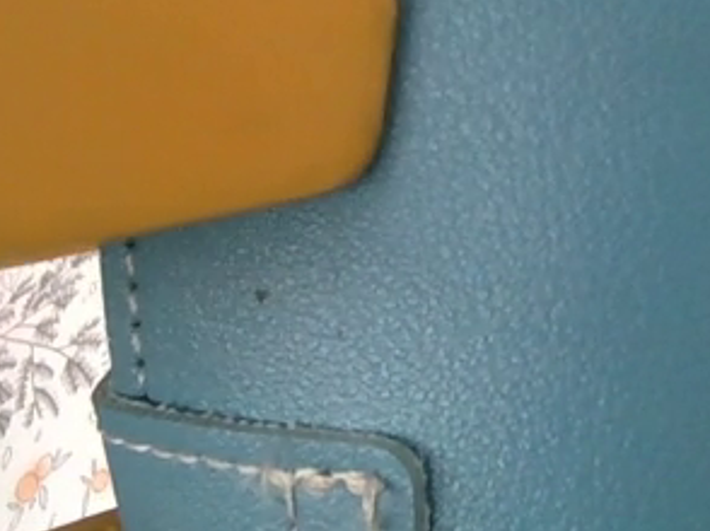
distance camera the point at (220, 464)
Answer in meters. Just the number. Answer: 0.067
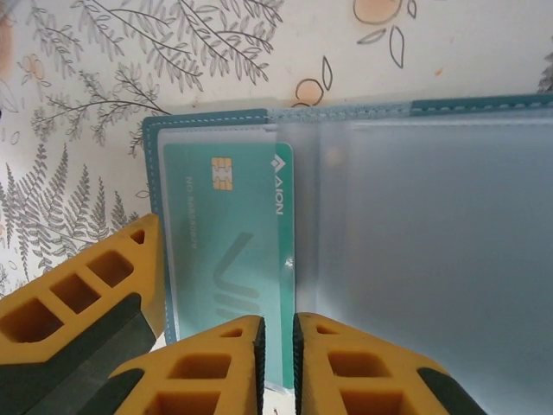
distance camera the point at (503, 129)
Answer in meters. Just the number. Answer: 0.079
